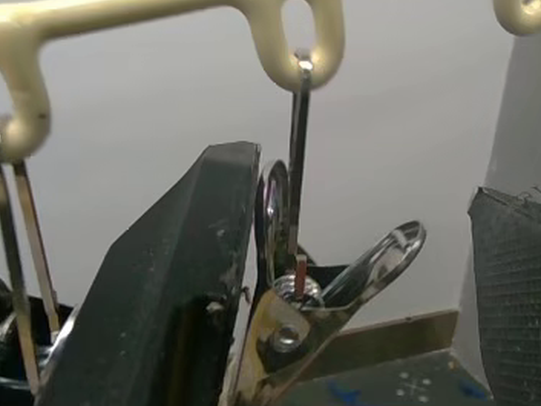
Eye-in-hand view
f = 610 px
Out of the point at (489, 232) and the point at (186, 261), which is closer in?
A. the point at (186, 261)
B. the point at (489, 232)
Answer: A
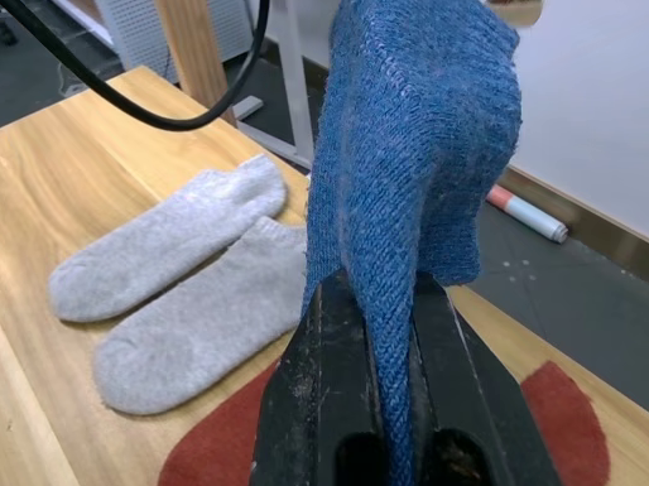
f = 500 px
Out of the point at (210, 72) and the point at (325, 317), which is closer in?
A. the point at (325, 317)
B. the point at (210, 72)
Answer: A
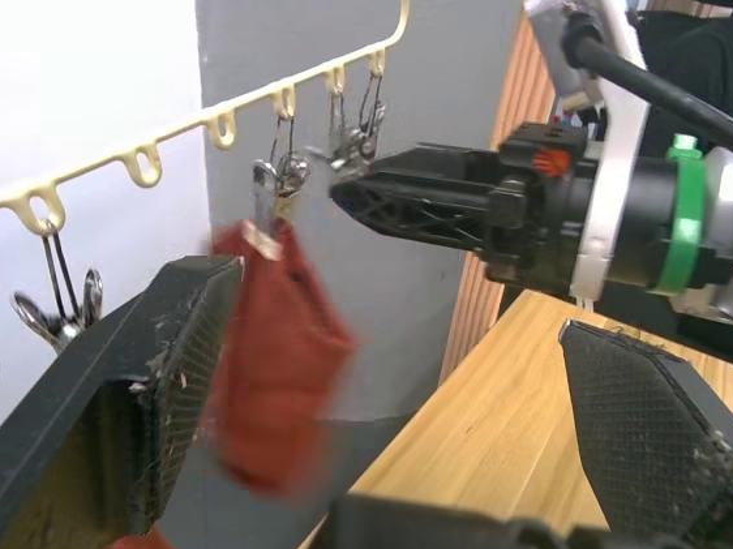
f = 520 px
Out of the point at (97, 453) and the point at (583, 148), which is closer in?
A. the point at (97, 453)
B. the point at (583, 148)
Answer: A
